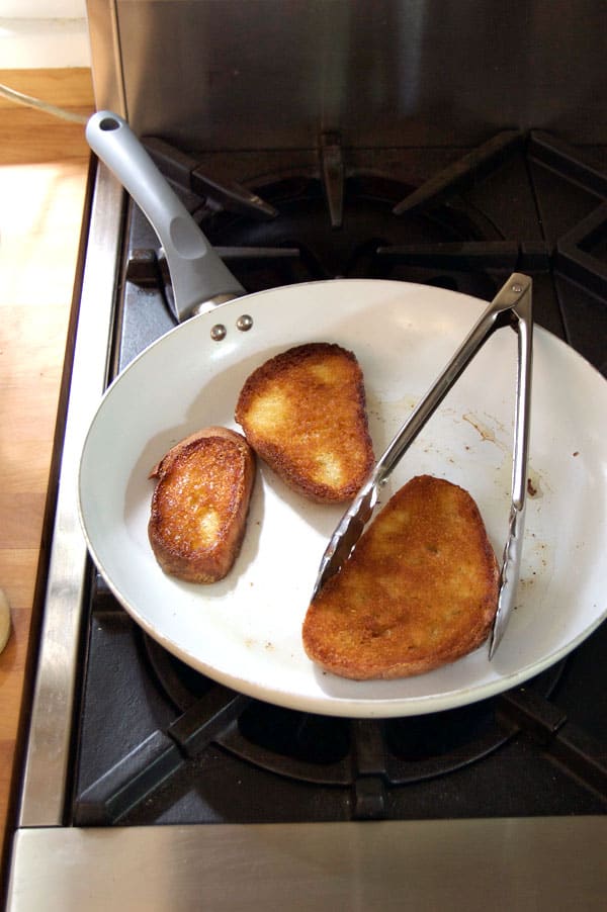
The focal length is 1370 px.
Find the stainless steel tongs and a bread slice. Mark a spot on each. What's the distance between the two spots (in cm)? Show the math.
Stainless steel tongs: at (422, 413), depth: about 77.9 cm
Bread slice: at (408, 588), depth: about 73.7 cm
Offset across the image: about 9.7 cm
Depth offset = 77.9 - 73.7 = 4.2 cm
Distance = sqrt(offset across the image^2 + depth offset^2) = sqrt(9.7^2 + 4.2^2) = 10.6 cm
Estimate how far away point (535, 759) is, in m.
0.710
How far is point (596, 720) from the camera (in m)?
0.724
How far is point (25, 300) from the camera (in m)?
0.915
